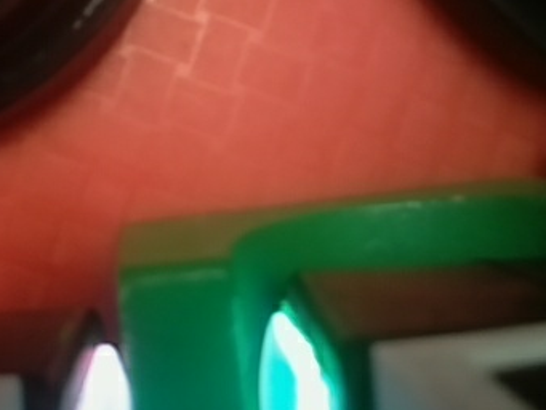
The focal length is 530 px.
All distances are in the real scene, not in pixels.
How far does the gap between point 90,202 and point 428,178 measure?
0.160ft

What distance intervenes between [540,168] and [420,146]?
0.067ft

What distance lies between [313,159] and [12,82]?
0.137ft

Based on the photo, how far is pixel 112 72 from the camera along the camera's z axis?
0.227 feet

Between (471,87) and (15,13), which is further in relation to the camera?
(471,87)

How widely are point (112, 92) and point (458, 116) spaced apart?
51 millimetres

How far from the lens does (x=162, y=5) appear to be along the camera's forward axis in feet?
0.229

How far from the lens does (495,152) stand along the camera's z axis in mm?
83

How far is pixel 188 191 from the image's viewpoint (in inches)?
2.87

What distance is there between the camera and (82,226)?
0.070m

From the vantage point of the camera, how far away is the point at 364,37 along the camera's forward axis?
0.077 metres

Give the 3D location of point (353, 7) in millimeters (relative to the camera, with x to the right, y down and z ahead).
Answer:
(12, -29, 76)

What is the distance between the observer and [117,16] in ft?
0.207

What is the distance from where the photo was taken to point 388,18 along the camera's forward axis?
0.078 meters

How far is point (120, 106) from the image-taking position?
0.070 m

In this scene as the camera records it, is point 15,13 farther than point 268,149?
No

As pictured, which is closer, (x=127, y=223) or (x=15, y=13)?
(x=15, y=13)

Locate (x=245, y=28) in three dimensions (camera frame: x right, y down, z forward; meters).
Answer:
(-0.004, -0.025, 0.073)

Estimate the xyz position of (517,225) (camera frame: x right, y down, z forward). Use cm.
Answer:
(3.2, 0.3, 7.2)

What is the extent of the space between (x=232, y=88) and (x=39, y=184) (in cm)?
3.0
